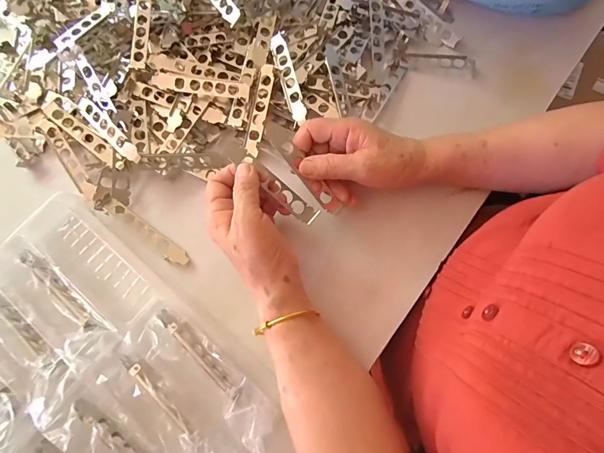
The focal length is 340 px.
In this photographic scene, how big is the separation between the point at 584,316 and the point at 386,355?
24.3cm

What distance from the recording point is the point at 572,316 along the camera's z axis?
0.20 metres

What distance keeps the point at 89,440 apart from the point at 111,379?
0.06 metres

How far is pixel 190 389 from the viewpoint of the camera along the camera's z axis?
0.34m

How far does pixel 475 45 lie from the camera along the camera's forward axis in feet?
1.50

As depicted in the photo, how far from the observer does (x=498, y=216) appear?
1.168 ft

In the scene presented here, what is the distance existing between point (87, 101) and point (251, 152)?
0.665 feet

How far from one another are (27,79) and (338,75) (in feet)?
1.26

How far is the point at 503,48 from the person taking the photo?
18.21 inches

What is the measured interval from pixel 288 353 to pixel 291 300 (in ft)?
0.15

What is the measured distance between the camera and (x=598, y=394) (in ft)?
0.56

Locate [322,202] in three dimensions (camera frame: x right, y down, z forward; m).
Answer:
(0.022, -0.026, 0.370)

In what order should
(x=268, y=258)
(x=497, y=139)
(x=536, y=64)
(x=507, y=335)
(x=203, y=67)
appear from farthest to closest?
1. (x=536, y=64)
2. (x=203, y=67)
3. (x=497, y=139)
4. (x=268, y=258)
5. (x=507, y=335)

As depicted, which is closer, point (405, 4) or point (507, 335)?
point (507, 335)

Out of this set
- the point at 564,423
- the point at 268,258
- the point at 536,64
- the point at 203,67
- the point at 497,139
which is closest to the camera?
the point at 564,423

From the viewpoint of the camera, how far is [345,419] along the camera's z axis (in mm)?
301

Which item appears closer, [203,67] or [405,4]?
[203,67]

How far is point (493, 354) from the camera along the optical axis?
0.701 feet

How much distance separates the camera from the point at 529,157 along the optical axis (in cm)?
35.0

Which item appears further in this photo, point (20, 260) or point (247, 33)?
point (247, 33)

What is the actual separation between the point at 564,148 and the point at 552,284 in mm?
197

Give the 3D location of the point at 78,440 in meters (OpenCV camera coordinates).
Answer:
(-0.205, 0.196, 0.315)

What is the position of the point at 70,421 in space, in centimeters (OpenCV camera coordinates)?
(-21.6, 18.1, 31.9)
